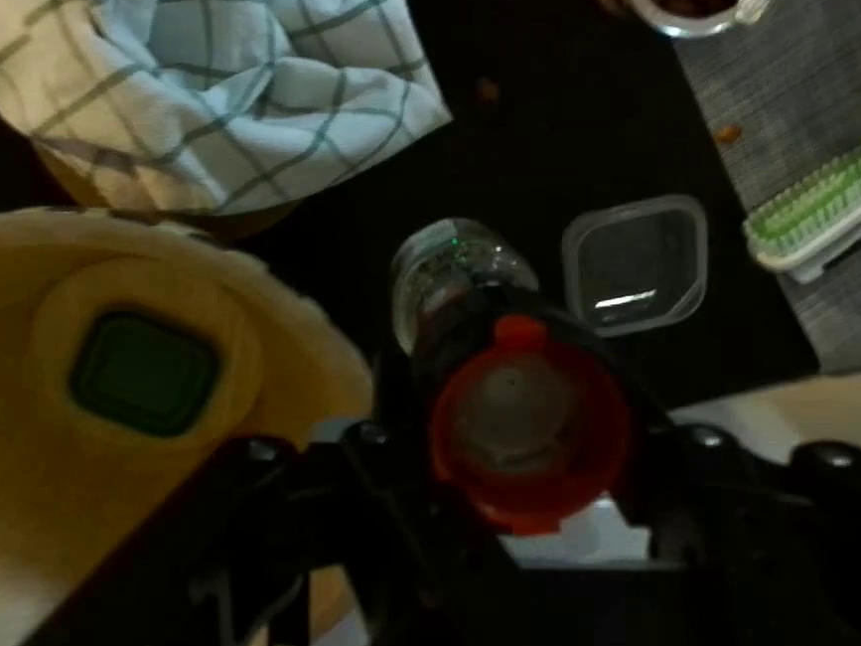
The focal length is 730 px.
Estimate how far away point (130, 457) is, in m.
0.520
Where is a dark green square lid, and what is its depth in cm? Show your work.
Pixel: (145, 367)
Edges: (82, 348), (206, 401)
Size in the image = √((206 - 82)² + (401 - 348)²) = 135 px
Actual size ≈ 8.9 cm
Distance from the camera = focal length · actual size / size in the image = 730 · 8.9 / 135 = 48.1 cm
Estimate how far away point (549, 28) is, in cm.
42.2
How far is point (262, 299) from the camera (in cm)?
32.7
